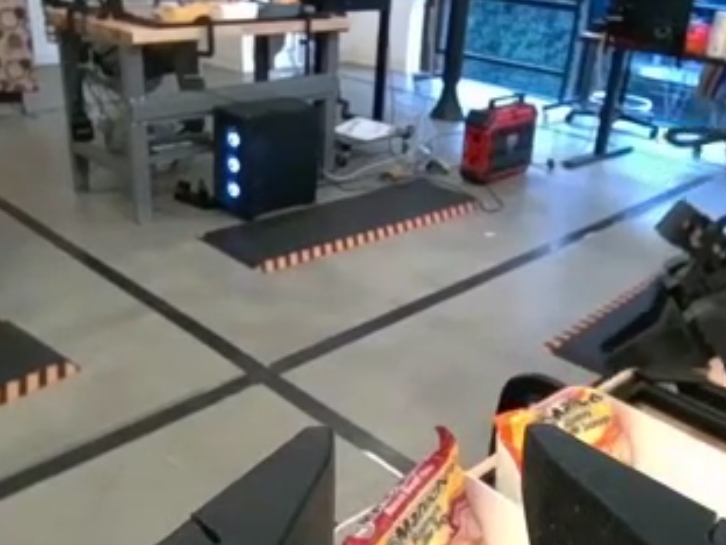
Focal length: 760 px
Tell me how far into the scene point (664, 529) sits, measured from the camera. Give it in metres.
Approx. 0.07 m
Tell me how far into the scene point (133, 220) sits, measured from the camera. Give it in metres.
Approx. 3.29 m
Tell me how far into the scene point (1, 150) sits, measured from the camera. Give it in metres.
Approx. 4.15 m
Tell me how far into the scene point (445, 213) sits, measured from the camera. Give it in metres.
Approx. 3.62 m
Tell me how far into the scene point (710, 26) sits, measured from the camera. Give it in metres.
Approx. 3.81 m
